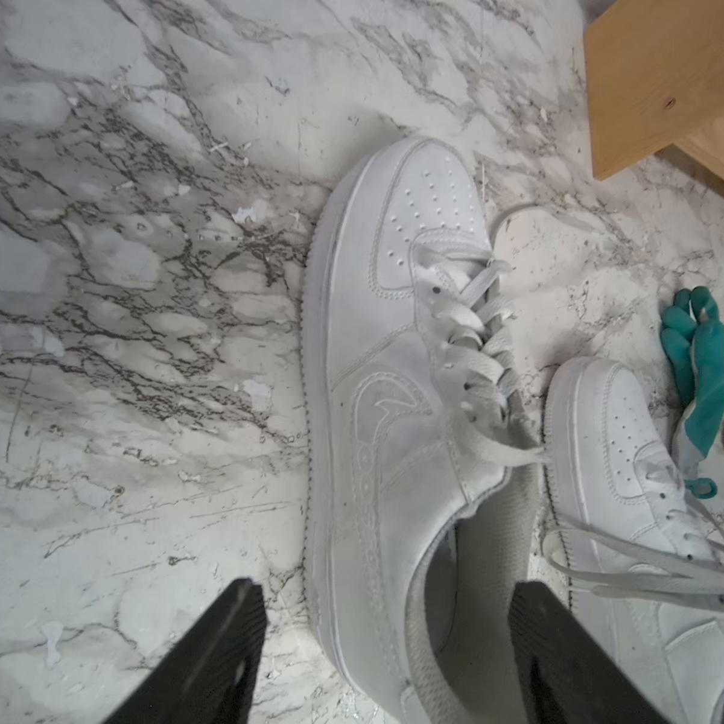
1. Express the white sneaker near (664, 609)'s location in a fingertip-centered frame whose axes match the camera (x forward, y left, z up). Units: mm.
(164, -178, -93)
2. Report the 3D vector pointing from the gripper's fingertips to the shoe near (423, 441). Axes: x forward, y left, z up. Units: mm.
(70, -15, 23)
